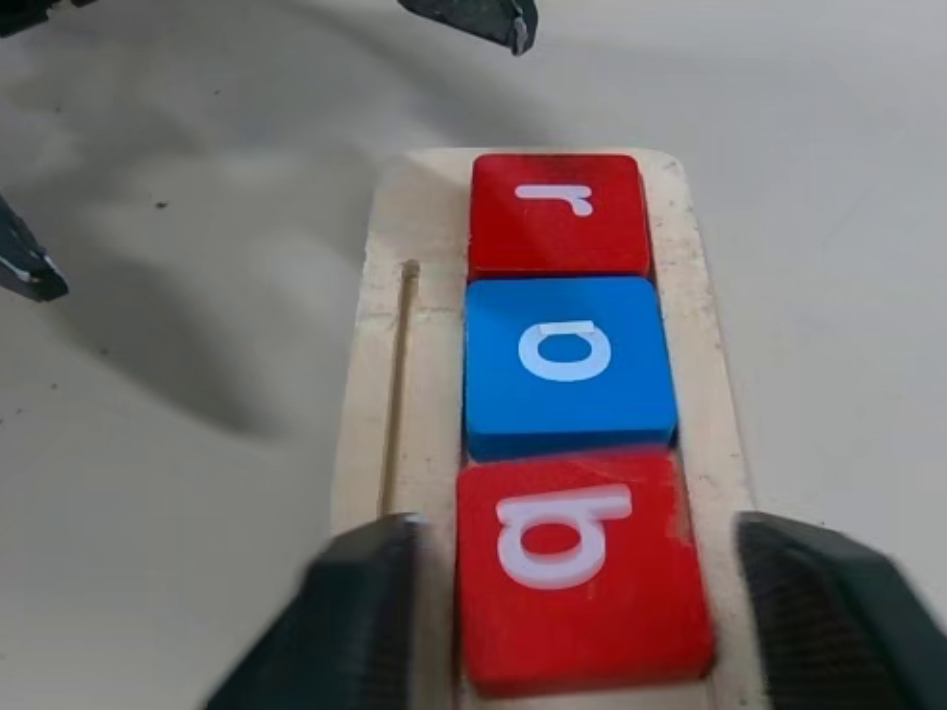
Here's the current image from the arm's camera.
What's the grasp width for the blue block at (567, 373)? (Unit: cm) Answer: 3.0 centimeters.
